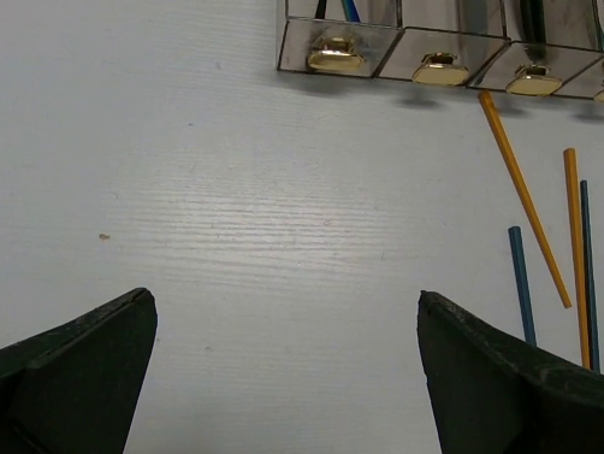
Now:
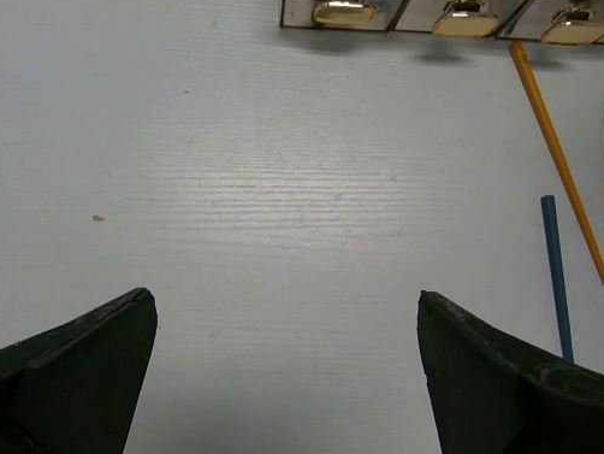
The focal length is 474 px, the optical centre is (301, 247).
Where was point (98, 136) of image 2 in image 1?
[107, 161]
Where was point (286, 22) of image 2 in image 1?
[283, 66]
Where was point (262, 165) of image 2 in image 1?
[259, 192]
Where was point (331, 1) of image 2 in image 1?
[324, 50]
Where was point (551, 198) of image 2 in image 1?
[517, 228]
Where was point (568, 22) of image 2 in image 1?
[528, 76]
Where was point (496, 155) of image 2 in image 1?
[468, 190]
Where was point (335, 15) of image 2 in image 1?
[327, 61]
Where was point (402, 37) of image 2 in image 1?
[385, 84]
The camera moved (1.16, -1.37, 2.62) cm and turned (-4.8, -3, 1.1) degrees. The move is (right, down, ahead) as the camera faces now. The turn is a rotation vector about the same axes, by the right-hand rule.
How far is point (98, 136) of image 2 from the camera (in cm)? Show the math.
Same point in image 1: (107, 161)
Lens distortion: small
With the camera's turn undone = (107, 161) rotated by (4.8, 3, -1.1) degrees = (130, 125)
Disparity in x = 130 - 98 = 32 px
Pixels from centre = 130 - 301 = -171 px
Depth = (focal length · move right - pixels from centre · move ahead) / disparity = (474 · 1.16 - (-171) · 2.62) / 32 = (549.84 - (-448.02)) / 32 = 997.86 / 32 = 31.2 cm
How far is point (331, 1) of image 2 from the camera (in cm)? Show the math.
Same point in image 1: (324, 50)
Lens distortion: small
With the camera's turn undone = (324, 50) rotated by (4.8, 3, -1.1) degrees = (346, 0)
Disparity in x = 346 - 331 = 15 px
Pixels from centre = 346 - 301 = 45 px
Depth = (focal length · move right - pixels from centre · move ahead) / disparity = (474 · 1.16 - 45 · 2.62) / 15 = (549.84 - 117.9) / 15 = 431.94 / 15 = 28.8 cm
